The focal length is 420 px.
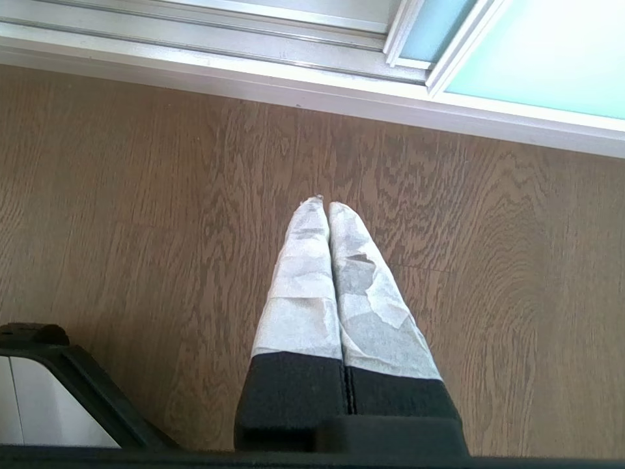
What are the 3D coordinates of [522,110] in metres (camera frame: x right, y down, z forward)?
(0.288, -0.171, 0.593)

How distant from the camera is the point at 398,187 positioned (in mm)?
644

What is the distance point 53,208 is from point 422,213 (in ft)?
1.82

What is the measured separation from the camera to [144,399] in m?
0.58

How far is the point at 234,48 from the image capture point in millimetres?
585

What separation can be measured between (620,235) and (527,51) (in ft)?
1.20

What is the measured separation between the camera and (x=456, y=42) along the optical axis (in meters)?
0.49

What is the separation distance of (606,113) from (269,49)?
0.46 metres

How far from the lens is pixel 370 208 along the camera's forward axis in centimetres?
63.7

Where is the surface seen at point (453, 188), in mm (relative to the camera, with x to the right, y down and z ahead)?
(213, -70, 650)

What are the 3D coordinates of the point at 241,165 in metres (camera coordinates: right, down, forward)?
(-0.108, -0.104, 0.632)

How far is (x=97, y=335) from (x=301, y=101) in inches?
17.94

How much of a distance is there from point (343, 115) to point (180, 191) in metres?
0.28

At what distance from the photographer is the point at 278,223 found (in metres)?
0.63

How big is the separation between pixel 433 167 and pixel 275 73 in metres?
0.27

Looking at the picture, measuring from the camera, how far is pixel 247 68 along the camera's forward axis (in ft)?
1.91

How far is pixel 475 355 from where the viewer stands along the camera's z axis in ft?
2.06

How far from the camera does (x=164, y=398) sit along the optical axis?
58.3 cm
